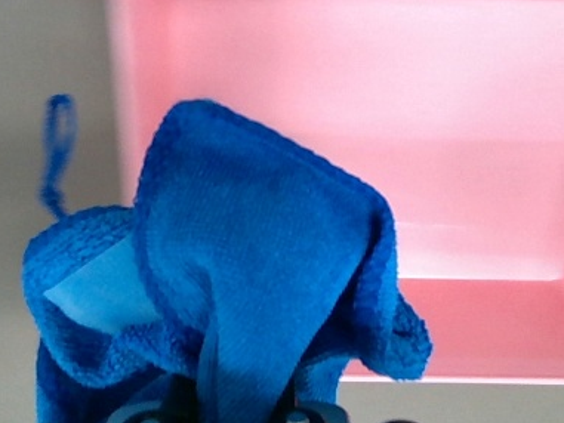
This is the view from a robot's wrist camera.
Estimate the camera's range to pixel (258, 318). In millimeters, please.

122mm.

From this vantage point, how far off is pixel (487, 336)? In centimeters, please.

40.5cm.

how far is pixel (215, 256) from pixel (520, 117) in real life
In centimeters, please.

32.3cm.

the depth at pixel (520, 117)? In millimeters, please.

385mm.

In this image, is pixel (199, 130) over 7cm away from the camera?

Yep.

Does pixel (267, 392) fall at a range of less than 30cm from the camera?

Yep.

